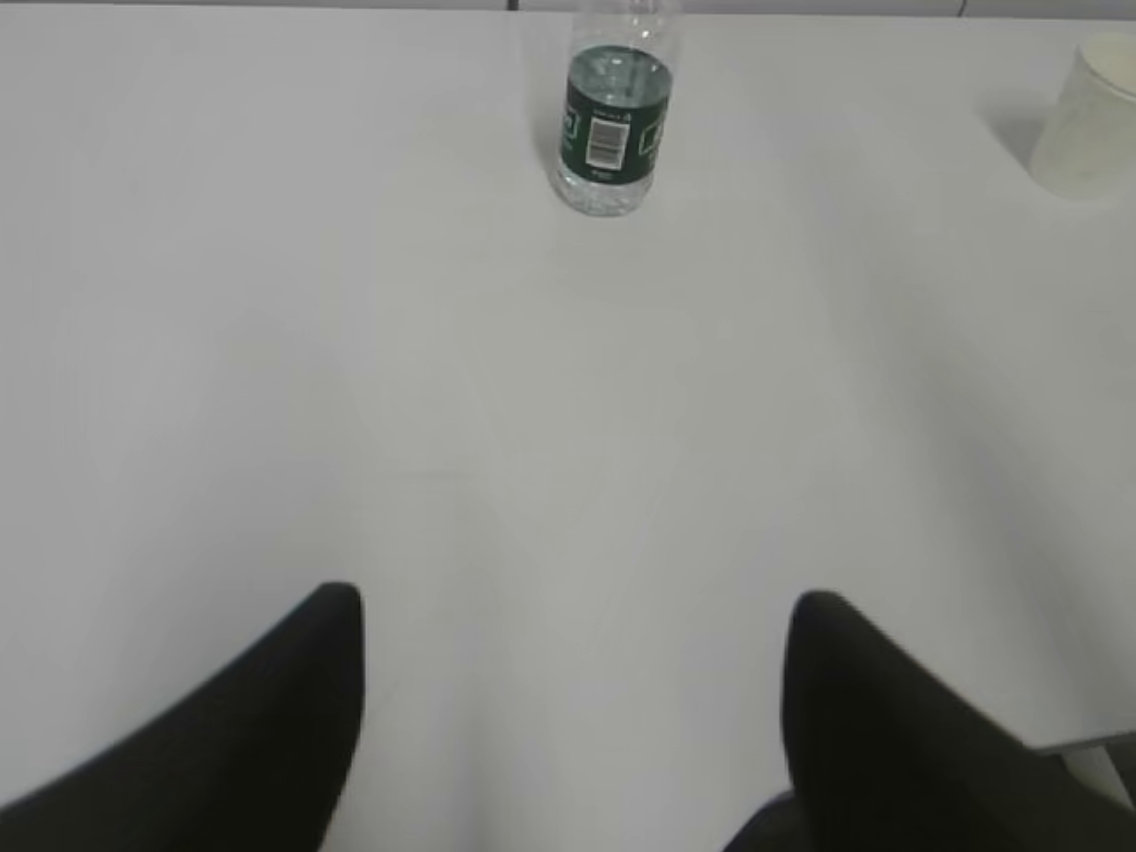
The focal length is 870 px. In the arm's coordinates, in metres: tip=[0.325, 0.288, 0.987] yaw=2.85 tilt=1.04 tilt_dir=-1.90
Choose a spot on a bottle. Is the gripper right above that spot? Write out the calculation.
Bottle: pixel (625, 39)
Where the gripper would land: below the picture
Gap right in the picture ≈ 0.032 m
Gap up in the picture ≈ 0.376 m
Picture right, in the arm's axes = (cos(yaw), sin(yaw)) = (cos(2.85), sin(2.85)) = (-0.958, 0.287)
Picture up, in the arm's axes = (-sin(yaw), cos(yaw)) = (-0.287, -0.958)
Move = gap right * picture right + gap up * picture up = 0.032 * (-0.958, 0.287) + 0.376 * (-0.287, -0.958) = (-0.139, -0.351) m
Goal = tip + move = (0.325, 0.288) + (-0.139, -0.351) = (0.186, -0.063) m
Length of the move = sqrt((-0.139)^2 + (-0.351)^2) = 0.378 m
Lined up (within 0.02 m)? 0.378 >= 0.02, so no
